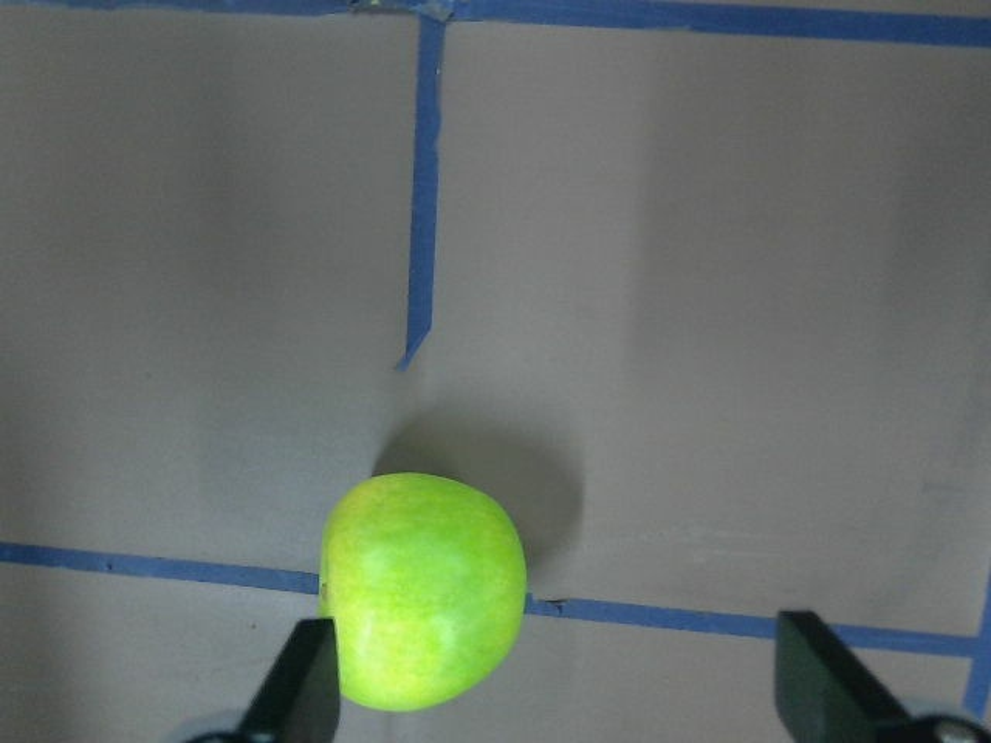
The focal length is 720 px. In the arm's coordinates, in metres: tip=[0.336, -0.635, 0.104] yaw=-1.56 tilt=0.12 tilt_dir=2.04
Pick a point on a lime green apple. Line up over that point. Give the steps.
Lime green apple: at (421, 561)
Spot straight below the gripper: (562, 478)
Error right in the image ≈ -0.044 m
Error up in the image ≈ -0.015 m
Image right, in the arm's axes = (cos(yaw), sin(yaw)) = (cos(-1.56), sin(-1.56)) = (0.011, -1.000)
Image up, in the arm's axes = (-sin(yaw), cos(yaw)) = (1.000, 0.011)
Move = error right × image right + error up × image up = -0.044 × (0.011, -1.000) + (-0.015) × (1.000, 0.011) = (-0.015, 0.044) m
New position = tip + move = (0.336, -0.635) + (-0.015, 0.044) = (0.321, -0.591) m
Distance to move = √((-0.015)² + 0.044²) = 0.046 m
Lined up already (within 0.02 m)? 0.046 ≥ 0.02, so no
